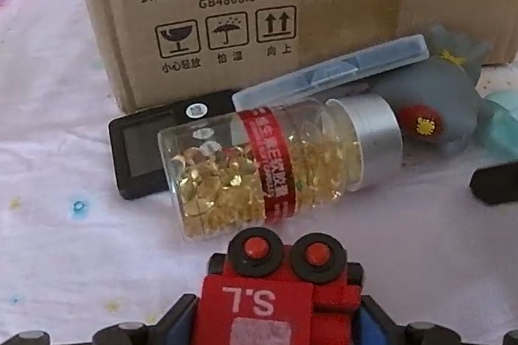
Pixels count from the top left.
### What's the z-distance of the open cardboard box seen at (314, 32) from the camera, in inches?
8.6 in

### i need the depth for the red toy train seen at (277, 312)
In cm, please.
12.8 cm

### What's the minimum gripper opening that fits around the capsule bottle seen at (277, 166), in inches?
1.6 in

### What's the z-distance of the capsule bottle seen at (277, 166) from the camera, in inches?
6.3 in

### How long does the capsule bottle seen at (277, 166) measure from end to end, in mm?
90 mm

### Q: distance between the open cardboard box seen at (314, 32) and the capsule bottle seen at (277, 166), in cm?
9.5 cm

